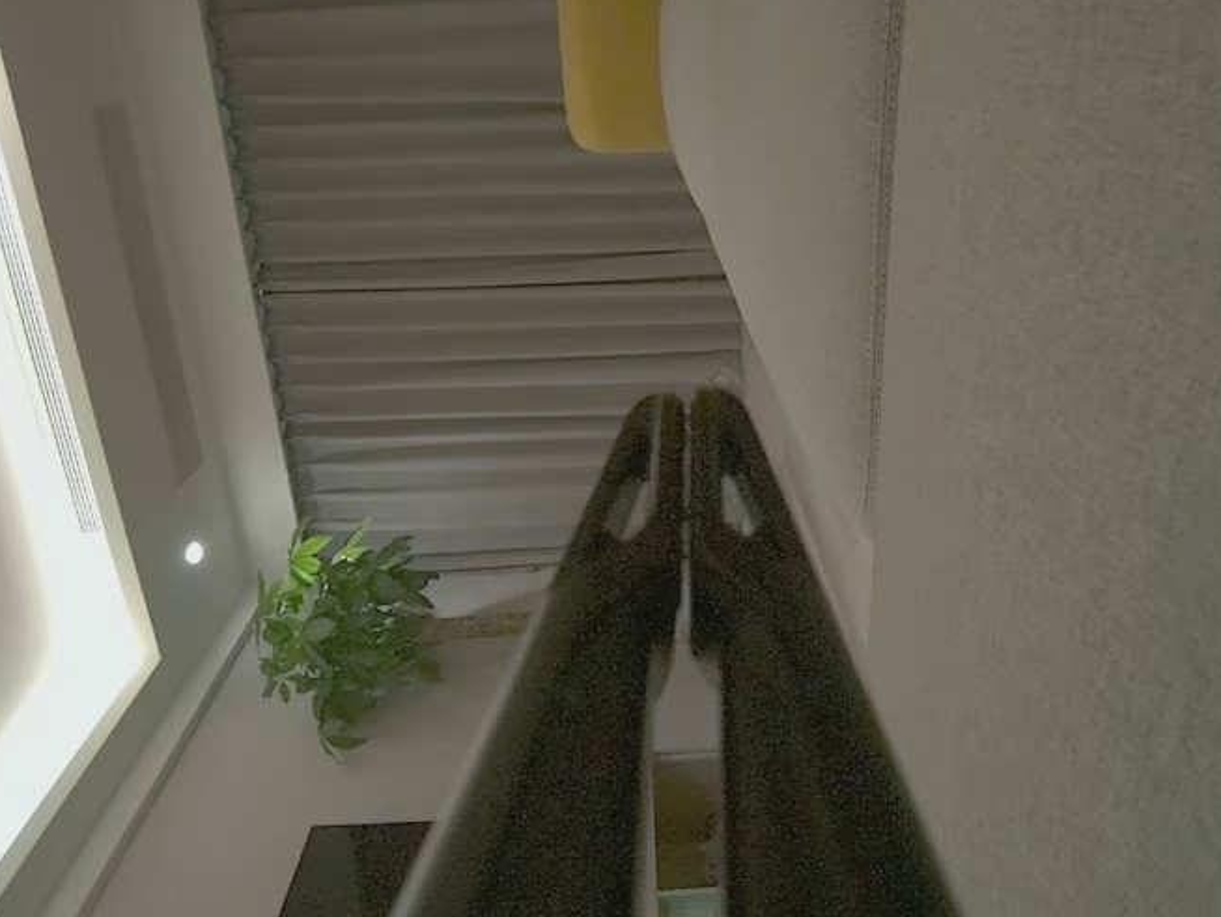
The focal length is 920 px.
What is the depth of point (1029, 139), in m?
0.250
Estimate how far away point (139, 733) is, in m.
3.312
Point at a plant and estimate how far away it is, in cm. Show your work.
Location: (340, 622)
Endpoints: (266, 696), (413, 570)
Size in the image = sqrt((413 - 266)^2 + (696 - 570)^2) = 194 px
Physical size: about 70.7 cm
Depth = focal length * physical size / size in the image = 920 * 70.7 / 194 = 335.3 cm
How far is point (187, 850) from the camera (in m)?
2.953
